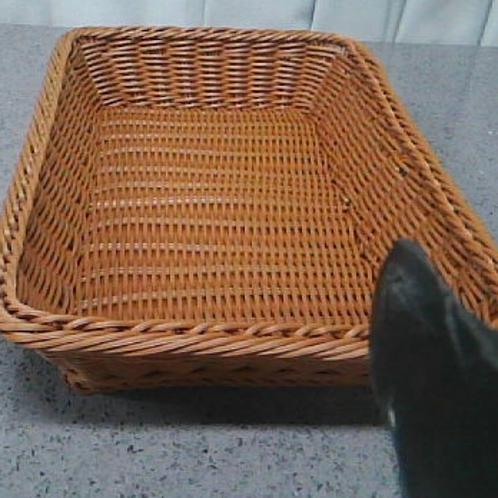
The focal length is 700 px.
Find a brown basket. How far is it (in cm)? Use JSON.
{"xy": [216, 186], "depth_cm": 47.6}
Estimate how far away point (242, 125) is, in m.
0.552
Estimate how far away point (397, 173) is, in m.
0.428
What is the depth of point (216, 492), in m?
0.298
